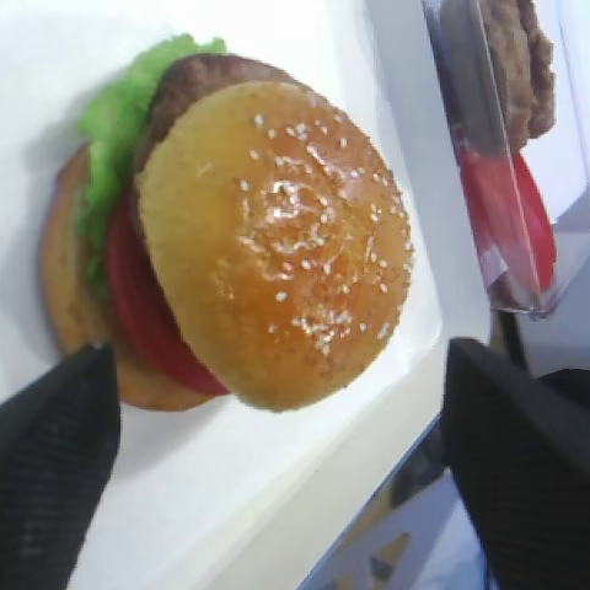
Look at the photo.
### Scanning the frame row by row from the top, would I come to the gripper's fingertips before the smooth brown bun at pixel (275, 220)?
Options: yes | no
no

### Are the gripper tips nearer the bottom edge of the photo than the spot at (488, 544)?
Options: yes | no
no

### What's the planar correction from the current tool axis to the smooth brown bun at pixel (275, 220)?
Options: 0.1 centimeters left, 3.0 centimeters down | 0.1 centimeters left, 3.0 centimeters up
0.1 centimeters left, 3.0 centimeters up

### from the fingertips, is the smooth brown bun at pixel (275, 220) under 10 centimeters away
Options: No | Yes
Yes

